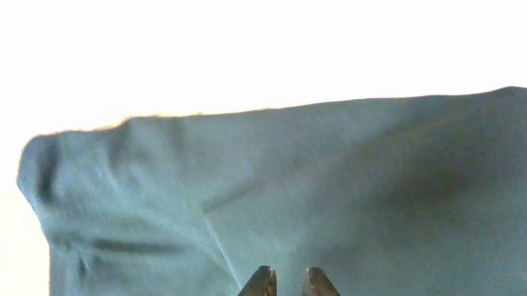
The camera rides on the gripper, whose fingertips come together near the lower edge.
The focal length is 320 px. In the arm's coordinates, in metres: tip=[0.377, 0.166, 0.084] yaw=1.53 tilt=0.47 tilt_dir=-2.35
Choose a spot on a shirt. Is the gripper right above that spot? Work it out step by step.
Shirt: pixel (370, 167)
Where the gripper would land: (341, 216)
Error right in the image ≈ 0.013 m
Error up in the image ≈ 0.026 m
Image right, in the arm's axes = (cos(yaw), sin(yaw)) = (cos(1.53), sin(1.53)) = (0.041, 0.999)
Image up, in the arm's axes = (-sin(yaw), cos(yaw)) = (-0.999, 0.041)
Move = error right * image right + error up * image up = 0.013 * (0.041, 0.999) + 0.026 * (-0.999, 0.041) = (-0.025, 0.014) m
New position = tip + move = (0.377, 0.166) + (-0.025, 0.014) = (0.352, 0.180) m
Distance to move = sqrt((-0.025)^2 + 0.014^2) = 0.029 m
Lined up (within 0.02 m)? 0.029 >= 0.02, so no
